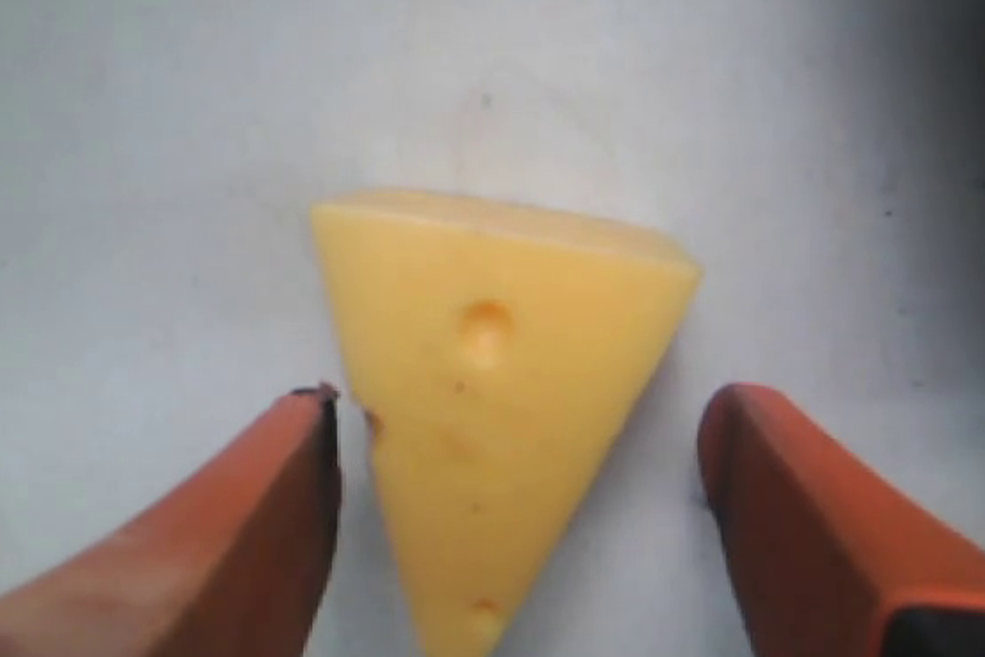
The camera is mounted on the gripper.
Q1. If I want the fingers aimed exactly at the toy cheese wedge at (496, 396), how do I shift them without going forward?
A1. Shift 5 mm left and 11 mm up.

